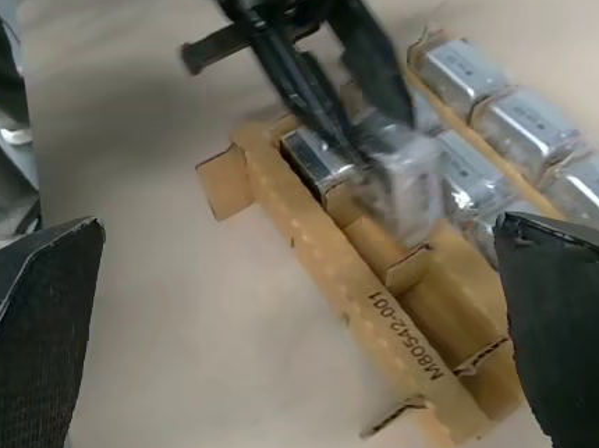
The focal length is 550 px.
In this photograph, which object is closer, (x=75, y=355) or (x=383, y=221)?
(x=75, y=355)

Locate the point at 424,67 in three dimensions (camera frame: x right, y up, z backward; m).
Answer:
(0.066, 0.083, -0.296)

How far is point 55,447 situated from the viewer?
7.3 cm

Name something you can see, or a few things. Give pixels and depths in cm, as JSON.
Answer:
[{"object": "tray", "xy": [364, 299], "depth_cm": 24.5}]

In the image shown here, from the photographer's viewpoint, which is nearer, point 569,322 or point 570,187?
point 569,322

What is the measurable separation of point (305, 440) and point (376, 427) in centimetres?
3.2

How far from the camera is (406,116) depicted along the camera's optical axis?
251 millimetres

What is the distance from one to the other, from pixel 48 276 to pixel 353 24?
0.21m

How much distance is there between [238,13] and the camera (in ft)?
0.76

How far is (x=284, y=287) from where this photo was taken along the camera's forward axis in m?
0.28

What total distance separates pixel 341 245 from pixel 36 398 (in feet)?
0.64

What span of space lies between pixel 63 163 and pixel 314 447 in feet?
0.71

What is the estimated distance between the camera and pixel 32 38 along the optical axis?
1.245 ft

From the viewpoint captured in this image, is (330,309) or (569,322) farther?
(330,309)

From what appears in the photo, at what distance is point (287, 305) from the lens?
0.28 meters

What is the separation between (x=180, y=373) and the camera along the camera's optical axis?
0.876ft

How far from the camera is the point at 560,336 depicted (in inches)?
3.25

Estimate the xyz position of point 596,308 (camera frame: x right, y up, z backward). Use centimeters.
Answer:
(3.7, -1.1, -7.4)
